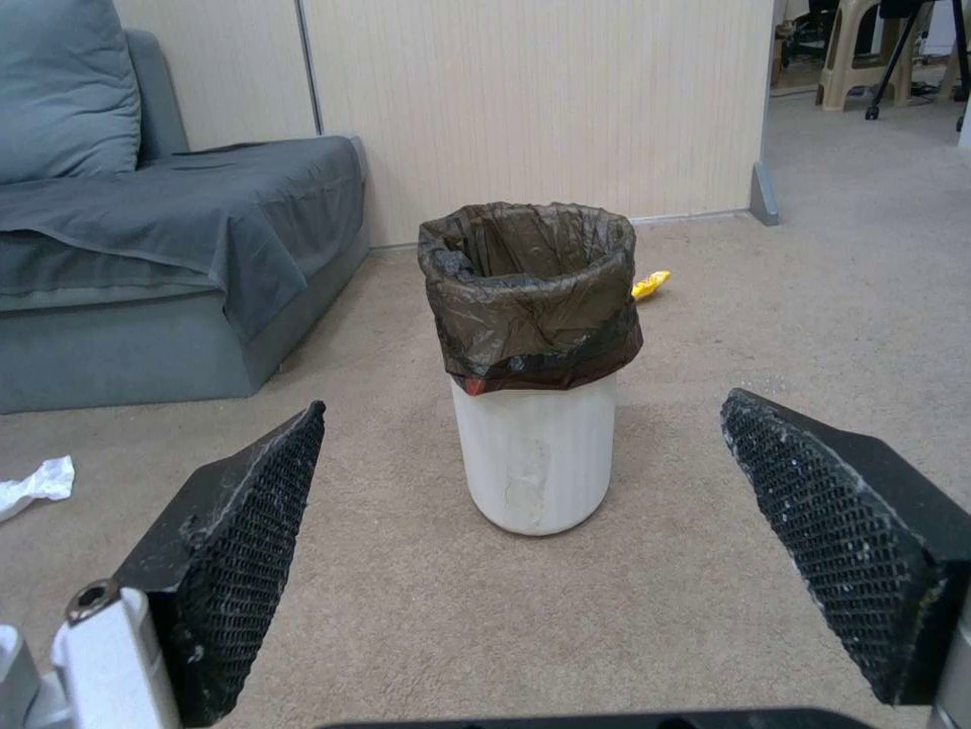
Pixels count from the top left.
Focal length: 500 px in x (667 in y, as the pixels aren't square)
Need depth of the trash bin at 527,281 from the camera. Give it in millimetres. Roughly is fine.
472 mm.

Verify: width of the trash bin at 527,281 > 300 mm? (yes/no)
No.

